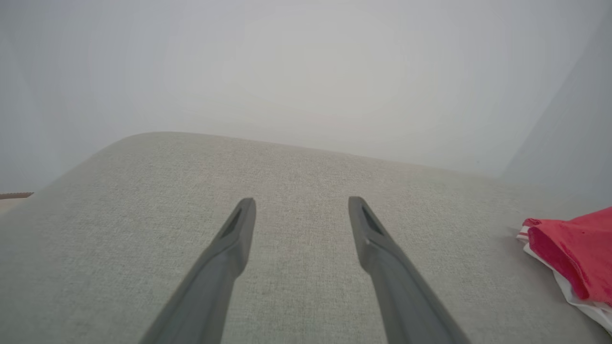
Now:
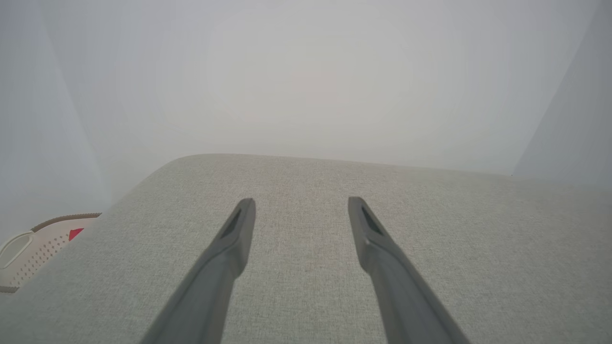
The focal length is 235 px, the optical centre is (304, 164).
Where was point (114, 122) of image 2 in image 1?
[66, 87]
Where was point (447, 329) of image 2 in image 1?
on the gripper
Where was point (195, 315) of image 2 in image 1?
on the gripper
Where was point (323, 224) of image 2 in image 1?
[294, 229]
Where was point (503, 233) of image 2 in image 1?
[499, 250]
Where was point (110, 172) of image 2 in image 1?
[62, 145]
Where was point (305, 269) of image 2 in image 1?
[263, 291]
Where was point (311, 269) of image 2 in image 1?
[271, 291]
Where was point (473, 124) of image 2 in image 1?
[466, 121]
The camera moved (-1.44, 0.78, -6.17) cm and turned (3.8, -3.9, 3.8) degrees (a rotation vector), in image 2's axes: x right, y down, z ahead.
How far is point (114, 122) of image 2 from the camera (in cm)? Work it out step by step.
Match in image 1: (66, 87)
Lens distortion: too large to triangulate
Depth by eye ≈ 68.2 cm
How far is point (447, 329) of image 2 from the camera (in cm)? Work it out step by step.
Match in image 1: it moves with the camera, so can't triangulate
Depth by eye ≈ 5.2 cm
